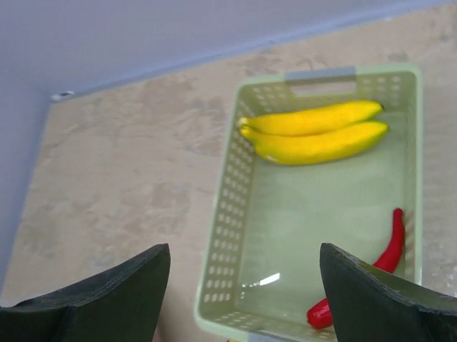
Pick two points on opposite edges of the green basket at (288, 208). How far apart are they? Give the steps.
True span ≈ 20.8 cm
Edge pixels: (215, 202), (421, 203)
Apparent span = √((421 − 215)² + (203 − 202)²) = 206 px
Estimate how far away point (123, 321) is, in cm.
9.1
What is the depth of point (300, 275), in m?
0.371
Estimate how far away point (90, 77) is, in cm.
63.4
